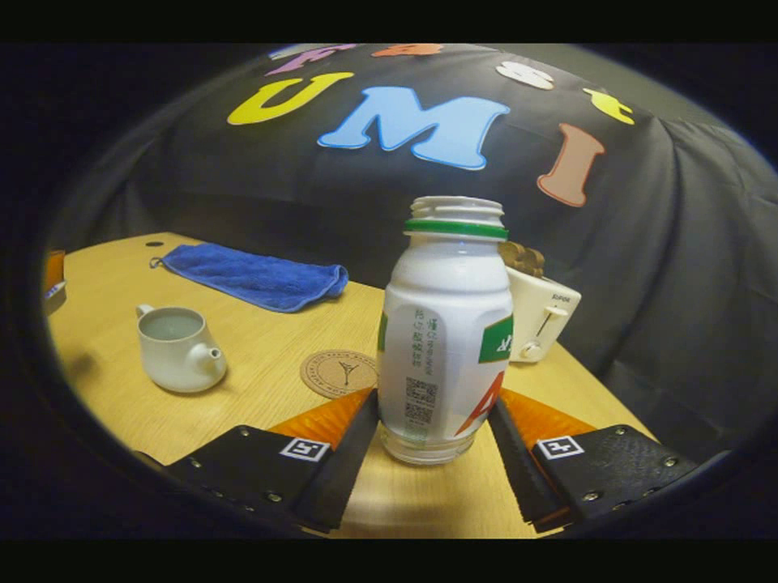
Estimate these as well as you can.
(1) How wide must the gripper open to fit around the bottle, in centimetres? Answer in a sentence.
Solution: In reality, the bottle is 5.6 centimetres wide.
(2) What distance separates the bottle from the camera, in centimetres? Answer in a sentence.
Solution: In this image, the depth of the bottle is roughly 8.9 centimetres.
